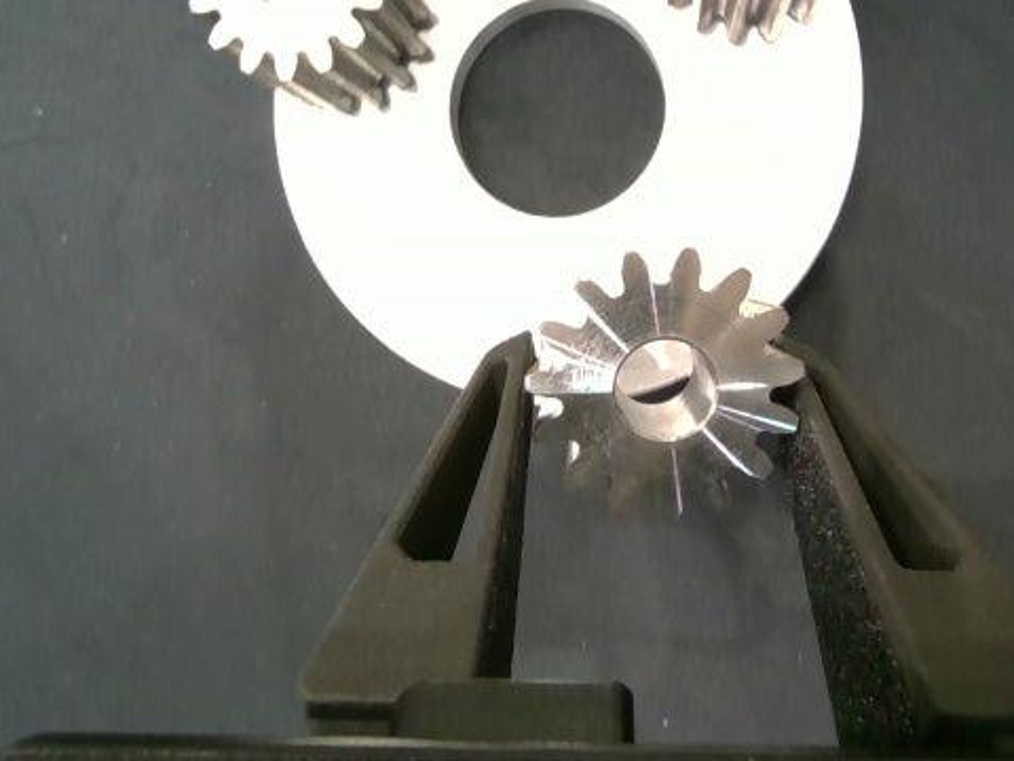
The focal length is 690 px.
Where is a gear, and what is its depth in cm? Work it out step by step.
Location: (328, 49)
Edges: (237, 58), (432, 58)
Size in the image = 432 - 237 = 195 px
Physical size ≈ 4.3 cm
Depth = focal length · physical size / size in the image = 690 · 4.3 / 195 = 15.2 cm
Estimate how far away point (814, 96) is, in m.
0.16
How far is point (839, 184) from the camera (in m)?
0.16
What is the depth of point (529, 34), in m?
0.17
